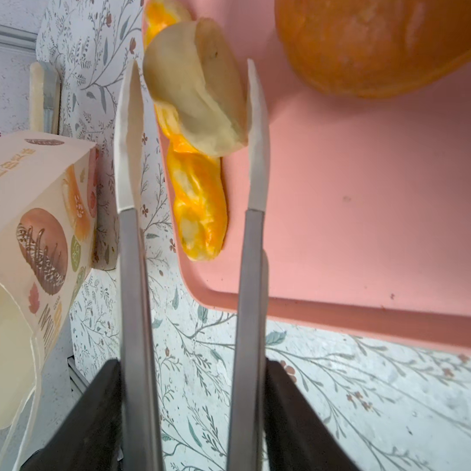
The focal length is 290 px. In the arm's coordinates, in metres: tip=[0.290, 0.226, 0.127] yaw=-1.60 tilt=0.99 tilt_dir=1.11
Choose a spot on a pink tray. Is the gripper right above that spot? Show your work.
Pink tray: at (440, 210)
Spot straight below the gripper: (351, 295)
Offset right in the image ≈ 0.035 m
Offset up in the image ≈ 0.047 m
Image right, in the arm's axes = (cos(yaw), sin(yaw)) = (cos(-1.60), sin(-1.60)) = (-0.029, -1.000)
Image up, in the arm's axes = (-sin(yaw), cos(yaw)) = (1.000, -0.029)
Move = offset right × image right + offset up × image up = 0.035 × (-0.029, -1.000) + 0.047 × (1.000, -0.029) = (0.046, -0.036) m
New position = tip + move = (0.290, 0.226) + (0.046, -0.036) = (0.336, 0.190) m
Length of the move = √(0.046² + (-0.036)²) = 0.058 m
Lined up (within 0.02 m)? 0.058 ≥ 0.02, so no
